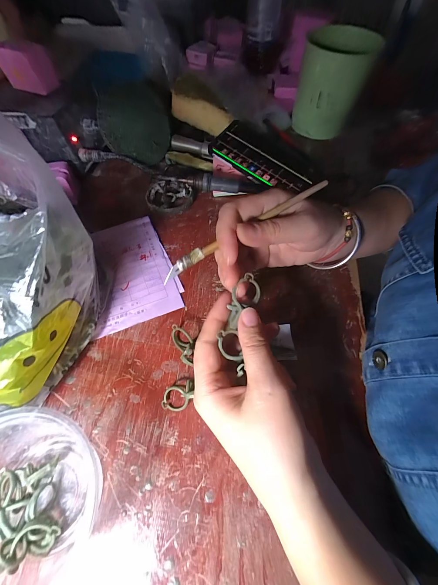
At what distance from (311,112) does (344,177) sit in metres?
0.14

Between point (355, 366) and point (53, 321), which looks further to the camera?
point (355, 366)

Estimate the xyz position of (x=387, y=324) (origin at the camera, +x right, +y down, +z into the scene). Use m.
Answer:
(0.154, 0.029, 0.222)

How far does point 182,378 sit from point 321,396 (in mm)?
138

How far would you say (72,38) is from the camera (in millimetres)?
506

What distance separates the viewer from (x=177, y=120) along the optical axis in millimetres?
431

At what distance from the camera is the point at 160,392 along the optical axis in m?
0.24

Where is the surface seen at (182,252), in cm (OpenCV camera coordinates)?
(-4.9, -5.3, 32.1)

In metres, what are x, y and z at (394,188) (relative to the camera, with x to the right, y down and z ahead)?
(0.221, -0.130, 0.306)

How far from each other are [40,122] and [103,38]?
13.92 inches

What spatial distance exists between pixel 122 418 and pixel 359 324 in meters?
0.27

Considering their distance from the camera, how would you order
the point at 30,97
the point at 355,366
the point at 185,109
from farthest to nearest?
the point at 185,109
the point at 30,97
the point at 355,366

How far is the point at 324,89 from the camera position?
396 millimetres

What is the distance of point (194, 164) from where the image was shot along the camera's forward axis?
0.40 m

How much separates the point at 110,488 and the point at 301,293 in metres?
0.27

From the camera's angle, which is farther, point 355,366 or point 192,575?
point 355,366

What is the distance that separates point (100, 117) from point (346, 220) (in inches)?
13.88

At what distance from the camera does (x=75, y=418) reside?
0.735ft

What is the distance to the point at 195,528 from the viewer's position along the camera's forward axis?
0.19 m

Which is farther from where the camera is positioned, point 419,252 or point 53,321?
point 419,252

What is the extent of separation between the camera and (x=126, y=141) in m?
0.37

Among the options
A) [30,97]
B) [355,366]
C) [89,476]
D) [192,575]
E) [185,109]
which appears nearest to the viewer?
[192,575]

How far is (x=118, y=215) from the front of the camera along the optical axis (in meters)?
0.39
